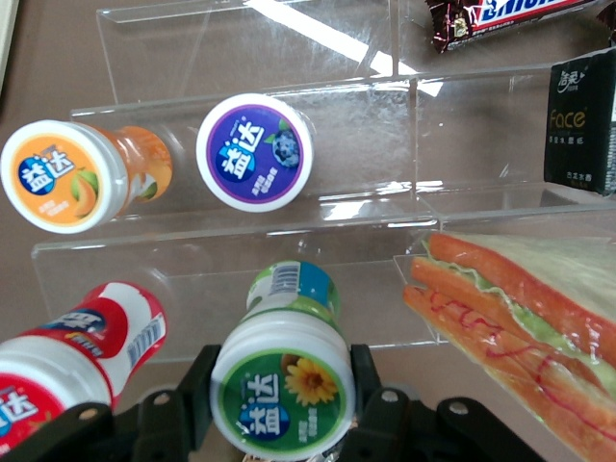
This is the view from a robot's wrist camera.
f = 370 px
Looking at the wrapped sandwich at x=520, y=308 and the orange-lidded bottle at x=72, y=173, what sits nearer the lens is the wrapped sandwich.
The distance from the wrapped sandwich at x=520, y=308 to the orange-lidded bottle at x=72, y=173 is 207 millimeters.
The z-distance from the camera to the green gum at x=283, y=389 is 132 millimeters.
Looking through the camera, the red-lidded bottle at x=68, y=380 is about 140 millimeters away.
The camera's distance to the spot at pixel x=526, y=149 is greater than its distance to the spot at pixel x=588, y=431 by 209 millimeters.
